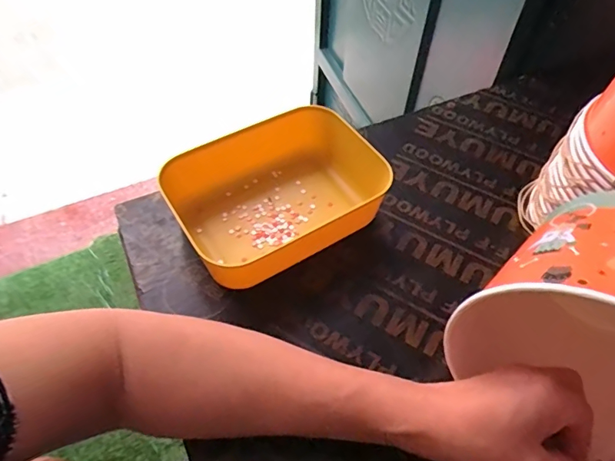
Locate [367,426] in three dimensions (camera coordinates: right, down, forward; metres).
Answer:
(0.037, 0.122, 0.286)

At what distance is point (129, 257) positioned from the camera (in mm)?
427

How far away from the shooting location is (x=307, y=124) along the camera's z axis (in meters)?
0.465

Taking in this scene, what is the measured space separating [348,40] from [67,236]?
1112mm

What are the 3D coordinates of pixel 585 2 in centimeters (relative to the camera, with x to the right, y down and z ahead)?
(33.4, -27.4, 55.4)

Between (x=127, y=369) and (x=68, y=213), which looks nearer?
(x=127, y=369)

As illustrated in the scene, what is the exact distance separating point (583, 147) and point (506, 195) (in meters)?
0.108

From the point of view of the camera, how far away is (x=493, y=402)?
0.280 metres

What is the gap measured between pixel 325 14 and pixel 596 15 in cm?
82.0

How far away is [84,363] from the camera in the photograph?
0.926 ft

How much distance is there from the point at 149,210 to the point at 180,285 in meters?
0.097

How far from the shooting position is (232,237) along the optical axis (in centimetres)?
44.4

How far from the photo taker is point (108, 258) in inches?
55.82

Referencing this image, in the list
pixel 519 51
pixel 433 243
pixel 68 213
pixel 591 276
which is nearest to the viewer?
pixel 591 276

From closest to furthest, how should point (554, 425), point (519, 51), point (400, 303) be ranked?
point (554, 425) → point (400, 303) → point (519, 51)

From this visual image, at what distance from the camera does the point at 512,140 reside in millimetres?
541

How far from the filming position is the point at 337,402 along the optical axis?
0.956 ft

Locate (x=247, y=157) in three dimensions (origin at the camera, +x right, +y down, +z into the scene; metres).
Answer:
(-0.060, -0.073, 0.462)

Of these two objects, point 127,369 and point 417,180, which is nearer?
point 127,369

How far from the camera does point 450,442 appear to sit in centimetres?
27.7

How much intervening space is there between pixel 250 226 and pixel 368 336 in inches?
6.14

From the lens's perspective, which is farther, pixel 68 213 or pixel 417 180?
pixel 68 213

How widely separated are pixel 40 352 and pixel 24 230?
1.444m
